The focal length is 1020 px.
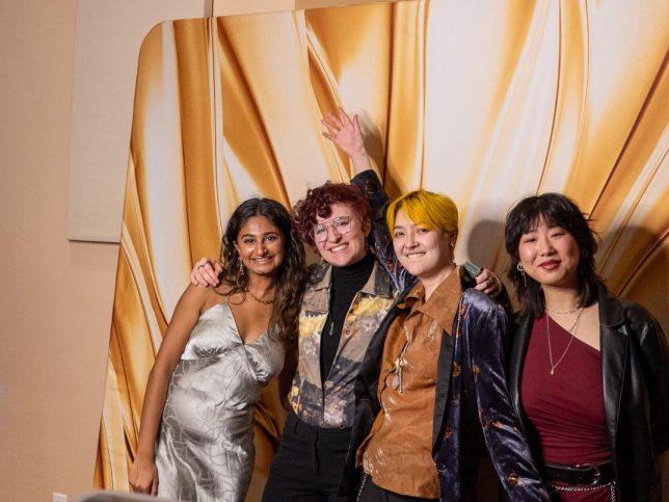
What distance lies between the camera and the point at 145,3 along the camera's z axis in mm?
3885

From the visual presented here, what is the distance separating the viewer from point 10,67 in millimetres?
4248

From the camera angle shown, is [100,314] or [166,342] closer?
[166,342]

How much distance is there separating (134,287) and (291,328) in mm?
771

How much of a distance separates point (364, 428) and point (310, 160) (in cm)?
94

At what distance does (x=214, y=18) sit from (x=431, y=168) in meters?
0.96

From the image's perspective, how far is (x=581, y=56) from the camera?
2.98 m

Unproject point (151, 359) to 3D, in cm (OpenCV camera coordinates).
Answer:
(-64, 38, 354)

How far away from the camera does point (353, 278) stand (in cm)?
298

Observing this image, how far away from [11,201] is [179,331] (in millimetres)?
1460

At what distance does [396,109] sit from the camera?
3222 mm

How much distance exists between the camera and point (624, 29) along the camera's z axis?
9.63 feet

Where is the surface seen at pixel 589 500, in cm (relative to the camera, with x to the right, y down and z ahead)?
(60, 59, 247)

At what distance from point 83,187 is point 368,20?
142 centimetres

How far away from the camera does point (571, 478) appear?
8.15 feet

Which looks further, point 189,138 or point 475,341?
point 189,138

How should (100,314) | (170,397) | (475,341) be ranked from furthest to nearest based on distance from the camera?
(100,314)
(170,397)
(475,341)

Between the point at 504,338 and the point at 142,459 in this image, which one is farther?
the point at 142,459

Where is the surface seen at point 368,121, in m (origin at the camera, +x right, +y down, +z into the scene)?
(0.11, -0.42, 3.26)

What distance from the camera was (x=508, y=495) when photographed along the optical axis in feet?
8.27

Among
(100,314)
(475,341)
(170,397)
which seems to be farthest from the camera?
(100,314)

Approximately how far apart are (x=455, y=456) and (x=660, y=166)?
993 millimetres

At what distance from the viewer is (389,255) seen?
2969mm
